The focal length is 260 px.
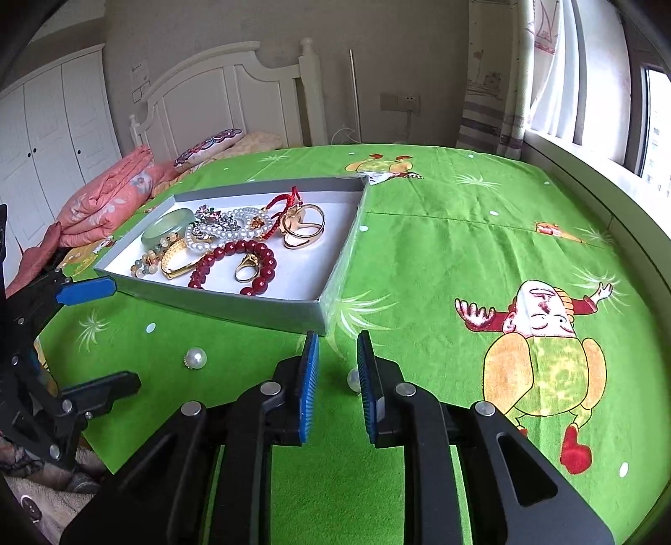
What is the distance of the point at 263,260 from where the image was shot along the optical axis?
0.194 metres

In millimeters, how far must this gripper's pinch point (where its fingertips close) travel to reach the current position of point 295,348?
31

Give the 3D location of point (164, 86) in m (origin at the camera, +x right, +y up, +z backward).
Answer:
(-1.086, 1.195, -1.005)

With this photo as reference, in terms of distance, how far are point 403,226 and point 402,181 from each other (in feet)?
0.378

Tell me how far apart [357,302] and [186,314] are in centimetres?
13.0

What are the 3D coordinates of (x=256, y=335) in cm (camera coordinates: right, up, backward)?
(-5.1, -3.7, -15.6)

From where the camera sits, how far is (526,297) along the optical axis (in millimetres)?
149

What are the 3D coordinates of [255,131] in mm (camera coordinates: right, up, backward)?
(-424, 757, -1141)

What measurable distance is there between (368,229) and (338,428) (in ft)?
0.564

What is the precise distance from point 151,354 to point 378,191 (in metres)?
0.283

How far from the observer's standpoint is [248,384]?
0.427 ft

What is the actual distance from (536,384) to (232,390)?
0.565 feet

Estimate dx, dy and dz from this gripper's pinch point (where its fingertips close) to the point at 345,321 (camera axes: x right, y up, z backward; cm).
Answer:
(0.4, 1.0, -2.8)

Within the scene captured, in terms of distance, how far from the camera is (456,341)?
0.444 ft

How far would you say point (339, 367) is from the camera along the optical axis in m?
0.134

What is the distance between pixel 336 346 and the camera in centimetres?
14.4

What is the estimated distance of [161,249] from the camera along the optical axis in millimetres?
225

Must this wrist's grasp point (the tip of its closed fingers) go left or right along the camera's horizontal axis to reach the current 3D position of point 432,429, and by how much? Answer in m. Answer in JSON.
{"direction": "right", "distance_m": 0.024}

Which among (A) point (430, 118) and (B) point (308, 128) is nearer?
(A) point (430, 118)

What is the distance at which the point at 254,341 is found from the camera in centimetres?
15.3

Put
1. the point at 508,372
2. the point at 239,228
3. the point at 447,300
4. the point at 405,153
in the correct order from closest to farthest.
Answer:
the point at 508,372 → the point at 447,300 → the point at 239,228 → the point at 405,153

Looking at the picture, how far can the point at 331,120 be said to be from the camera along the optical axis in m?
1.044

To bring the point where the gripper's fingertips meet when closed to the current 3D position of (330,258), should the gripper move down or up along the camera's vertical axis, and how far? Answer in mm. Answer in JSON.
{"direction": "up", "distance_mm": 52}

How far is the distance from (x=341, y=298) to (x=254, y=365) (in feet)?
0.232

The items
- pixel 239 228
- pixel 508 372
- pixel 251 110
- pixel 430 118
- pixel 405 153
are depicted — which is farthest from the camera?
pixel 251 110

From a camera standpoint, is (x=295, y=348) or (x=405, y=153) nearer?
(x=295, y=348)

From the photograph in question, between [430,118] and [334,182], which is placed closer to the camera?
[334,182]
